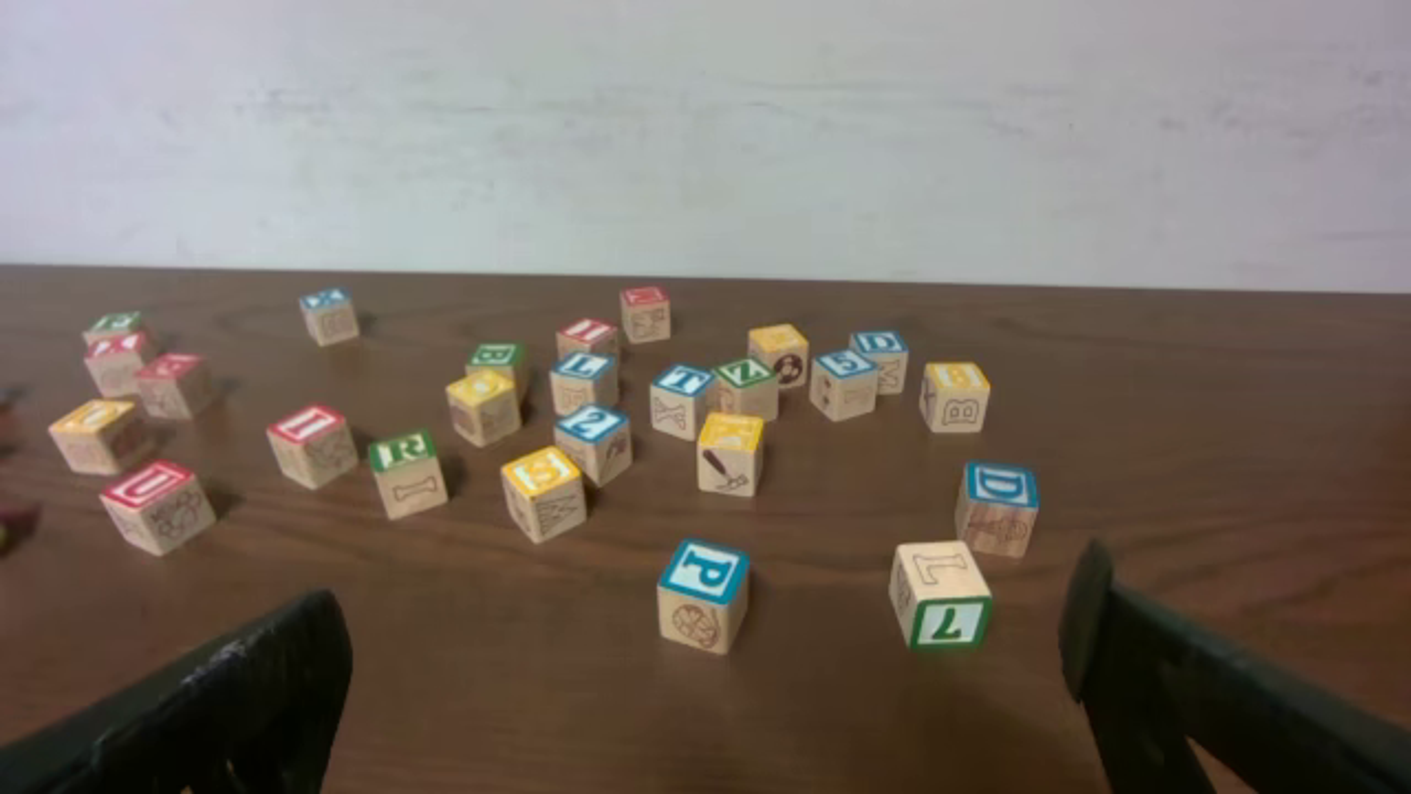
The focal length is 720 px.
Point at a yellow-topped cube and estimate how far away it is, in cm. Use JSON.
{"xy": [733, 433], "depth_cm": 37.0}
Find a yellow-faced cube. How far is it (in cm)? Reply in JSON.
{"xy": [541, 477], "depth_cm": 34.4}
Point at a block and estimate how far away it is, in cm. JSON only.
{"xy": [702, 587], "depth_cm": 28.4}
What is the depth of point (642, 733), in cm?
26.4
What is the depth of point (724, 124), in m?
0.56
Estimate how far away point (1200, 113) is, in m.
0.52
